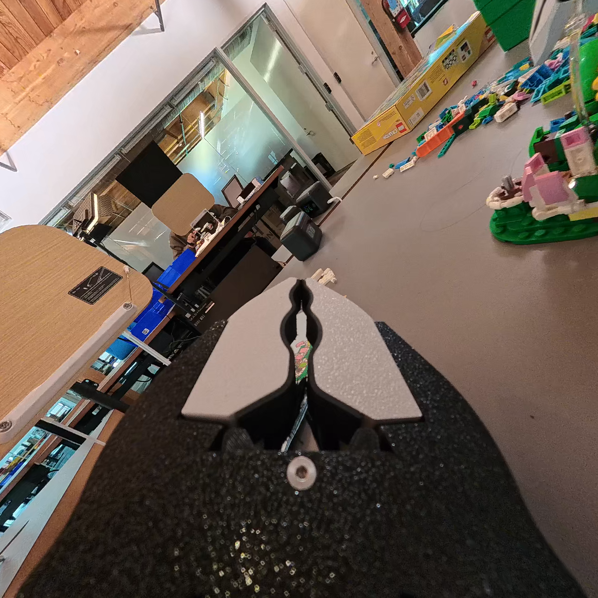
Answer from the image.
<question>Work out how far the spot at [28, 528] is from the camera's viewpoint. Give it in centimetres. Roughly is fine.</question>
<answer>Depth: 42 cm.</answer>
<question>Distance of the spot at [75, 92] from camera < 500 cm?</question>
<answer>yes</answer>
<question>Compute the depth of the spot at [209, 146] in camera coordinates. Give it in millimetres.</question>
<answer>3601 mm from the camera.</answer>
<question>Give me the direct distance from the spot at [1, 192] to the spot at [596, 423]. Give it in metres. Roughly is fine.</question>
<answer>About 4.61 m apart.</answer>
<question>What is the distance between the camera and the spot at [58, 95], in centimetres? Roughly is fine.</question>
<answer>It's about 281 cm away.</answer>
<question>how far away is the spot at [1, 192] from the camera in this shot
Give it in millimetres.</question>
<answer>Maybe 2843 mm.</answer>
